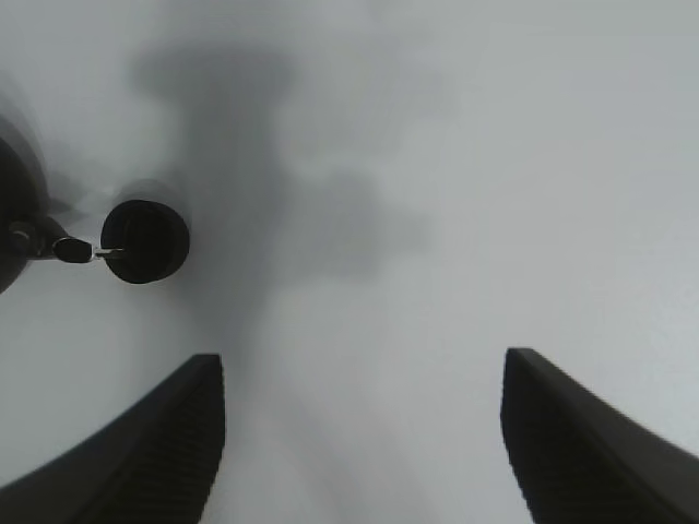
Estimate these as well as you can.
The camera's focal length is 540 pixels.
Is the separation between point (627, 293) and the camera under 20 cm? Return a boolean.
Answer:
false
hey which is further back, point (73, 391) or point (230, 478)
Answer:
point (73, 391)
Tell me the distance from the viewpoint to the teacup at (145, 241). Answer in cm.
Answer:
34.3 cm
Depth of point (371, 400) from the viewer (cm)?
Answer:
33.1 cm
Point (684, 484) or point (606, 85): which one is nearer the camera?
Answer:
point (684, 484)
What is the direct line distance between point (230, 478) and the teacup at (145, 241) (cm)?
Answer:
27.7 cm
